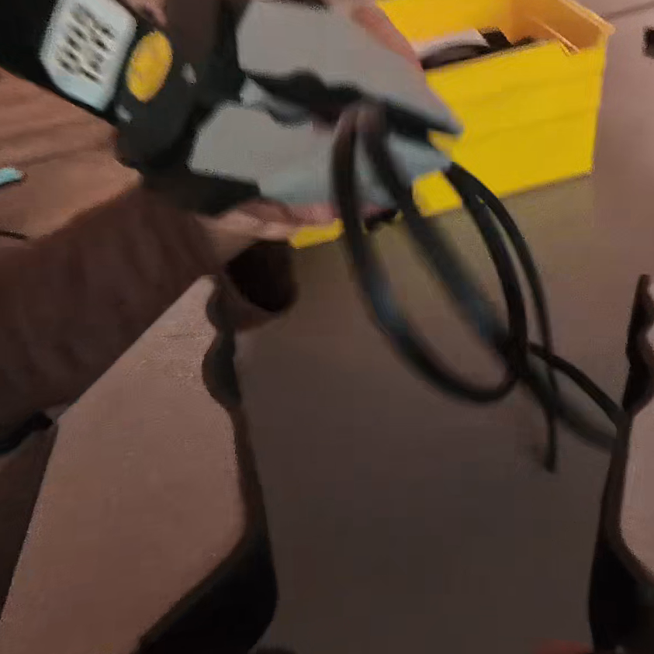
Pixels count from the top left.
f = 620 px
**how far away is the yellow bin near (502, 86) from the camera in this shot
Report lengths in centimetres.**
Somewhere near 39.0 cm.

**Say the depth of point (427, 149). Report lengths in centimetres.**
17.1 cm.

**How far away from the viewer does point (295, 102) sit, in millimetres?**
220 mm, roughly.

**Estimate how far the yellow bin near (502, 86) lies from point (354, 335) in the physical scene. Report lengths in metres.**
I get 0.187 m.

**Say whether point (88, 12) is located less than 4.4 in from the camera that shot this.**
No.

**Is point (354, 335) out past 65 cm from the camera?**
No.

